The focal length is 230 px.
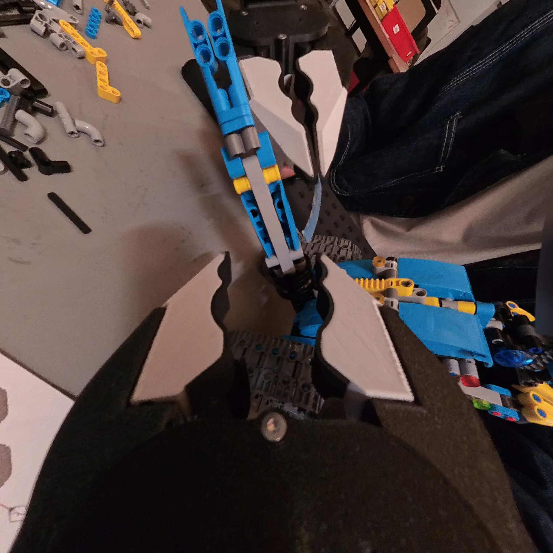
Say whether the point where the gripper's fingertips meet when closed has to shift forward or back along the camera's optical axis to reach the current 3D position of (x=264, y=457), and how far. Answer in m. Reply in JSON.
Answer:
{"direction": "back", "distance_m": 0.106}

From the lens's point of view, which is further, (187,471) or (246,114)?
(246,114)

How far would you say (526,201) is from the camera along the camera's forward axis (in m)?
0.285

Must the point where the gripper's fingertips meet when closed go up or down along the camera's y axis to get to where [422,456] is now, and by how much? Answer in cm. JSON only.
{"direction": "down", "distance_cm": 5.3}

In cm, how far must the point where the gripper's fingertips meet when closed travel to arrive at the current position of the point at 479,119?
32.6

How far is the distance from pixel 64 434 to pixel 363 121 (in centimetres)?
47.6

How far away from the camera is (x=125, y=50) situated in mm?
230

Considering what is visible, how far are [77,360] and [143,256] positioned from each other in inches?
3.07

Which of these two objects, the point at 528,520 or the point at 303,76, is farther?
the point at 528,520

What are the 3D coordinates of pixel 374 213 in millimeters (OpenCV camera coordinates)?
(178, -115, 424)

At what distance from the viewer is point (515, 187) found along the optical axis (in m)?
0.288

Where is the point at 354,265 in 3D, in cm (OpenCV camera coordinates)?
(5.7, -0.8, 17.1)

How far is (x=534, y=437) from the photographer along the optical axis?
0.245 meters

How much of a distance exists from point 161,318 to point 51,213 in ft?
0.438

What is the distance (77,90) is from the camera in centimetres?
18.6

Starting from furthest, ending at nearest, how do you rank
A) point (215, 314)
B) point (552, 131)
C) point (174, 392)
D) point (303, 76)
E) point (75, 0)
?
point (552, 131) > point (75, 0) > point (303, 76) > point (215, 314) > point (174, 392)

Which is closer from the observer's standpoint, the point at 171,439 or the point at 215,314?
the point at 171,439

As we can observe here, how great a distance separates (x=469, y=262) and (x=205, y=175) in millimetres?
371

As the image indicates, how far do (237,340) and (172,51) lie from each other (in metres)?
0.340

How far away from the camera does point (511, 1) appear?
26.8 cm

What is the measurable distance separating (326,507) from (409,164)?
390 millimetres

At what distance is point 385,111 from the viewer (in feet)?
1.203

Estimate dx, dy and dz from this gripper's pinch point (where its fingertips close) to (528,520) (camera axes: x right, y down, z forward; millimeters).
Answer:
(237, 244, 66)

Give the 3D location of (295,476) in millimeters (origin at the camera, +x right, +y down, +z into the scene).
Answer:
(4, 38, 44)

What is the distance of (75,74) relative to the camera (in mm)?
189

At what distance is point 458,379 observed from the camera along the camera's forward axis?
0.435 ft

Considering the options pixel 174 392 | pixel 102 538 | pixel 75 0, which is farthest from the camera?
pixel 75 0
